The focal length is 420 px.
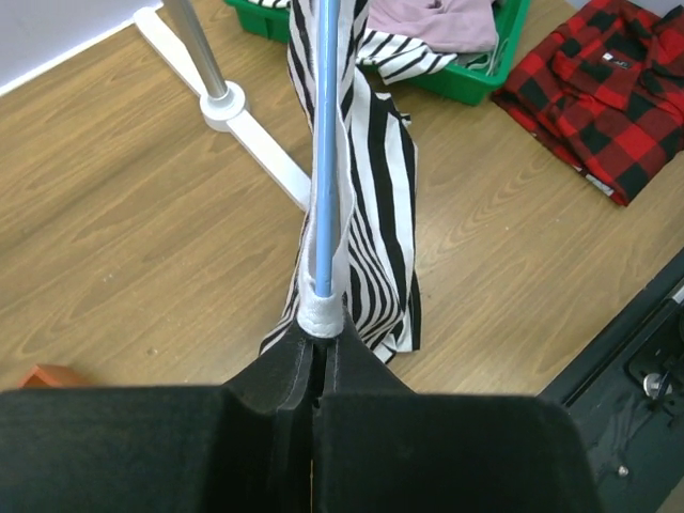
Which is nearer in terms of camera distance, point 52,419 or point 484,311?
point 52,419

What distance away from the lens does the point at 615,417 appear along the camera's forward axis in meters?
0.45

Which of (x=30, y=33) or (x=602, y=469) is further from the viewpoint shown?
(x=30, y=33)

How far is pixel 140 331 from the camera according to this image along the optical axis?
1.492 ft

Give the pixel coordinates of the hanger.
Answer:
[324, 160]

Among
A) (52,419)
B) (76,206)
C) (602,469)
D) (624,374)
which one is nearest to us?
(52,419)

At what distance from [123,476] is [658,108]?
675 millimetres

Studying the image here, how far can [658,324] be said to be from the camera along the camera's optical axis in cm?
47.6

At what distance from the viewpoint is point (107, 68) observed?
55.3 cm

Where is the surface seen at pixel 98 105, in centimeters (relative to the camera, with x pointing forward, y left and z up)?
(53.6, 31.8, 20.2)

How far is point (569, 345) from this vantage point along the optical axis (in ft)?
1.53

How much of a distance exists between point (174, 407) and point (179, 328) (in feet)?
1.51

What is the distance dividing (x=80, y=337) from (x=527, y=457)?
1.710 ft

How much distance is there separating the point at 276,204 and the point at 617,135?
1.422 ft

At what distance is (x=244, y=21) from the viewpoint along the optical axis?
557 mm

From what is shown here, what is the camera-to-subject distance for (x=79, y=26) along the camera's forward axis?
1.801 ft

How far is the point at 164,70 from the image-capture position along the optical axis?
55.5 cm

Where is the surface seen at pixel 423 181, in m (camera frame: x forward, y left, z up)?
(0.520, -0.098, 0.100)
